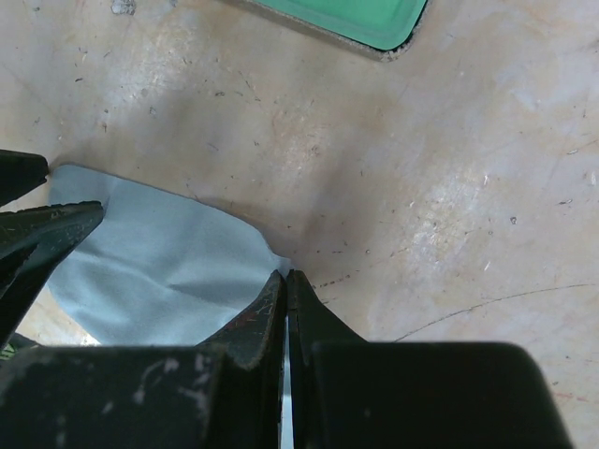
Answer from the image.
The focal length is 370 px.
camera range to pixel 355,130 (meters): 0.133
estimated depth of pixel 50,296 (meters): 0.175
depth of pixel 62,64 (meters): 0.143
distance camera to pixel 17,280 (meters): 0.129
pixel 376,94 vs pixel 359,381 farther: pixel 376,94
